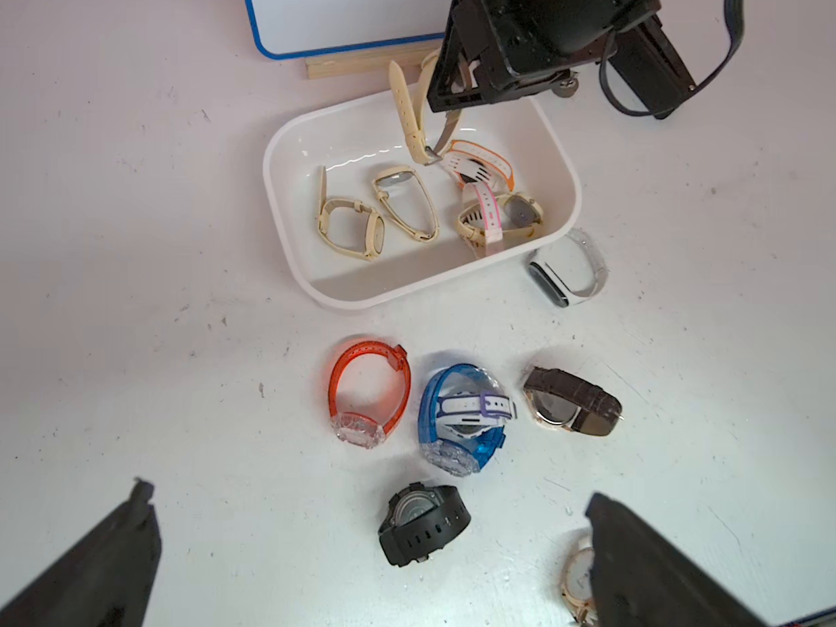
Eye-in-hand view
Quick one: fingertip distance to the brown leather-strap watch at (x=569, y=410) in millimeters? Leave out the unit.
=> 305
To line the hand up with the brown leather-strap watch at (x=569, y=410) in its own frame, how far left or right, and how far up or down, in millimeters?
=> 158 to the right, 161 down
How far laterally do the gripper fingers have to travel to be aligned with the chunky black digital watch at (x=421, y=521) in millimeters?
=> 34 to the right
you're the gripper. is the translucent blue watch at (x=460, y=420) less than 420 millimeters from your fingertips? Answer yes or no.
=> Yes
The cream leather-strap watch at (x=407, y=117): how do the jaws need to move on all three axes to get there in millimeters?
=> 31 to the right, 31 up, 288 forward
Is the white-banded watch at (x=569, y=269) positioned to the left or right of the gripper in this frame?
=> right
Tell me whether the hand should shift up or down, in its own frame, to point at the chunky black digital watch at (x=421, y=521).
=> down
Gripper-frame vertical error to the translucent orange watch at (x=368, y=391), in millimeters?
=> 159 down
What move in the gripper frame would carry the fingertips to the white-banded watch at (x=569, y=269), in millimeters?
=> 185 to the right, 97 down, 306 forward
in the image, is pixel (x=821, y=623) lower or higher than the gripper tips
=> Lower
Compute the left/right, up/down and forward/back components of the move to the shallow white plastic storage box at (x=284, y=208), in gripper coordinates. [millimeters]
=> 69 to the left, 41 down, 302 forward
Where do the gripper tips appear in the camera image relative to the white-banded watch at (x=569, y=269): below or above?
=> Below
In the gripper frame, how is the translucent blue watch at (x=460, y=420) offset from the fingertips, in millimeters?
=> 69 to the right, 154 down, 189 forward
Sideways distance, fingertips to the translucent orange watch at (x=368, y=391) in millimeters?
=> 2 to the right
